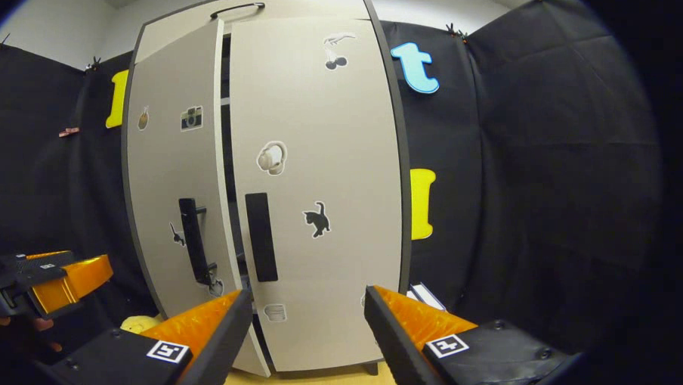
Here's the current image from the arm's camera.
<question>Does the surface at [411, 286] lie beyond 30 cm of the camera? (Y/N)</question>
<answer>Y</answer>
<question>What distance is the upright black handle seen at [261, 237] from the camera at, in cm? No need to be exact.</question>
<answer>35 cm</answer>
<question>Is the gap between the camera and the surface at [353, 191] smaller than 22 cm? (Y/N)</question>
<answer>N</answer>
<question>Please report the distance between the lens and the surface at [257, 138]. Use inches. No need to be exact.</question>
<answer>13 in</answer>
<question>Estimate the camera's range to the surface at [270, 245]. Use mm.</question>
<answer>358 mm</answer>
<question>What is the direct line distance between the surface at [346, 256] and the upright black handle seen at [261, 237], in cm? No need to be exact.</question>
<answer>14 cm</answer>
